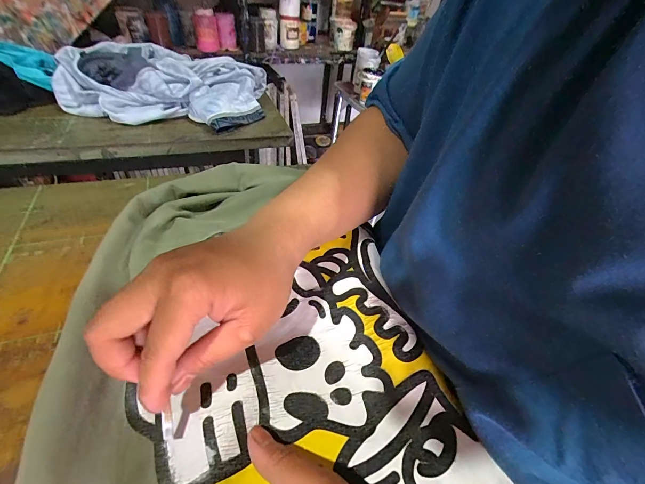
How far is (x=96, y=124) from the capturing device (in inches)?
18.38

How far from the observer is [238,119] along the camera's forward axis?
0.50 meters

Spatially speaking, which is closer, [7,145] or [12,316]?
[12,316]

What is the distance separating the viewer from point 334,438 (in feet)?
0.61

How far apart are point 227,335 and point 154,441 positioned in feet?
0.24

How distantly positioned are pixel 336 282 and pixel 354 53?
2.30 meters

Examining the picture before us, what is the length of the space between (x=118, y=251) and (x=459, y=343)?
252 mm

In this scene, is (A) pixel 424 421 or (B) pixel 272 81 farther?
(B) pixel 272 81

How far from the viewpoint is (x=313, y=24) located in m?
2.15

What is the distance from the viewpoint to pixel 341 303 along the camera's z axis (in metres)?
0.25

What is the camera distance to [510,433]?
0.16 metres

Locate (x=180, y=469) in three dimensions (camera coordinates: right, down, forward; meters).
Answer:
(-0.075, 0.120, 0.169)

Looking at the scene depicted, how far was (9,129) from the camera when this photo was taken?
0.43m

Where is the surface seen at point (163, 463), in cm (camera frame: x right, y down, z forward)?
(-8.5, 11.9, 17.2)

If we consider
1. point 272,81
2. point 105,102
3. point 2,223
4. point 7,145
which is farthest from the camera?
point 272,81

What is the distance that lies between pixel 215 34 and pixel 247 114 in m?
1.41

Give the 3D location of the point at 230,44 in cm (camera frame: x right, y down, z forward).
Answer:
(-49.0, -105.3, 170.8)

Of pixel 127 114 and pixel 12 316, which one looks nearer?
pixel 12 316

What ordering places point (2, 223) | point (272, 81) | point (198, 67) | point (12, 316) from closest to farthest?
point (12, 316)
point (2, 223)
point (198, 67)
point (272, 81)

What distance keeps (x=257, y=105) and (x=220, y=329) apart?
18.17 inches

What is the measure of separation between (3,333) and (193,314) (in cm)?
16.6

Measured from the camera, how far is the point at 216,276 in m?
0.16

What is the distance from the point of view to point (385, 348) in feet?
0.72
